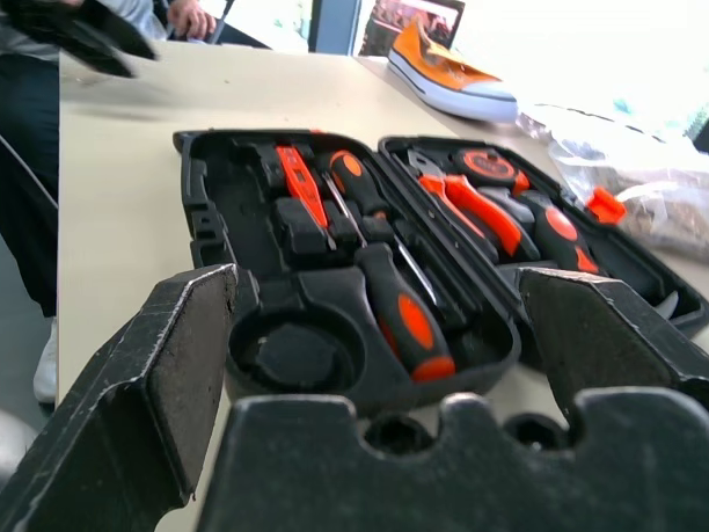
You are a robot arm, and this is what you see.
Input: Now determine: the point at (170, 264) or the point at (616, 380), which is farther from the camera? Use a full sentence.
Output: Given the point at (170, 264) and the point at (616, 380), the farther one from the lens is the point at (170, 264).
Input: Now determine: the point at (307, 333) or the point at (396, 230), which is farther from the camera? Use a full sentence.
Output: Given the point at (307, 333) and the point at (396, 230), the farther one from the lens is the point at (396, 230).
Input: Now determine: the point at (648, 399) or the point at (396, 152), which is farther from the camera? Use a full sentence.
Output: Given the point at (648, 399) and the point at (396, 152), the farther one from the lens is the point at (396, 152).
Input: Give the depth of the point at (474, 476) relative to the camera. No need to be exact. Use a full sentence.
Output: The point at (474, 476) appears at a camera distance of 5cm.
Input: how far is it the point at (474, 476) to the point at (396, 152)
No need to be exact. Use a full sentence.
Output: The Euclidean distance from the point at (474, 476) to the point at (396, 152) measures 36cm.
